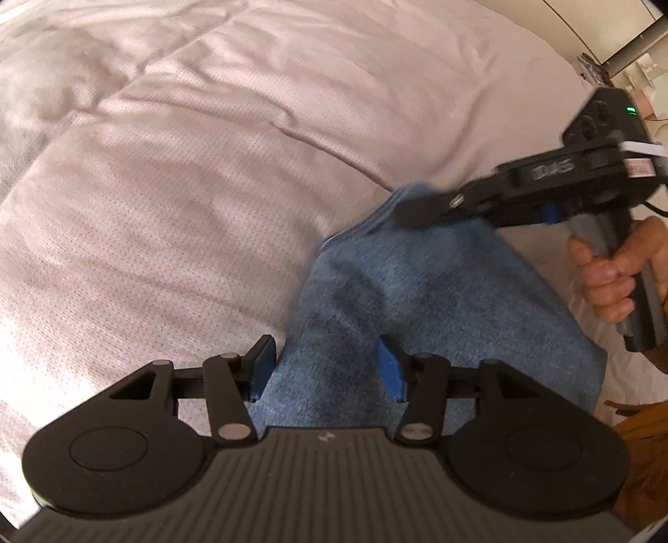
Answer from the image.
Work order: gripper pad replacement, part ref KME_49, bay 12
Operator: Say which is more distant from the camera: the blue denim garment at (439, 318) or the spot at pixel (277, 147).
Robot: spot at pixel (277, 147)
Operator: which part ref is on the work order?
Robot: The part ref is KME_49.
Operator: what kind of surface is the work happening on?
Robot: A bed with a pale cover
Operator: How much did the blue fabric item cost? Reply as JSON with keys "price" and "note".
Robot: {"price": null, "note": "can't tell the price from a photo"}
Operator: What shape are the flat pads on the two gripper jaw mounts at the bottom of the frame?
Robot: They're round, like flat discs.
